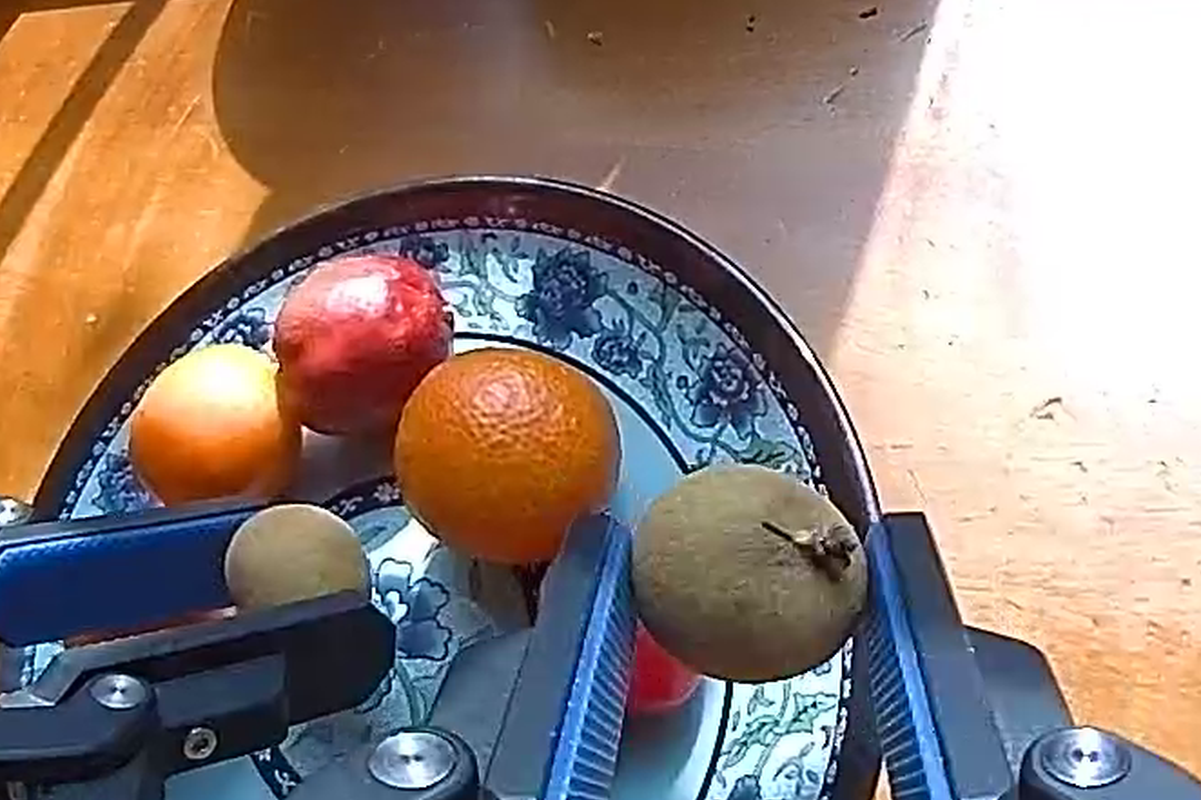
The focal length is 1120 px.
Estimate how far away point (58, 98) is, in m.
0.310
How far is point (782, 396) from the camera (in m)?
0.176
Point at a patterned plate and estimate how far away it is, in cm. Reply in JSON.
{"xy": [748, 790], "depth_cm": 15.0}
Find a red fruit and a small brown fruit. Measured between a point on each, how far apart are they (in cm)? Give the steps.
Red fruit: pixel (365, 323), depth ≈ 18.3 cm
Small brown fruit: pixel (748, 568), depth ≈ 10.9 cm
Difference in the image plane ≈ 6.9 cm
Depth difference = 18.3 − 10.9 = 7.4 cm
Straight-line distance = √(difference in the image plane² + depth difference²) = √(6.9² + 7.4²) = 10.1 cm
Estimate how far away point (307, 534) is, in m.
0.157
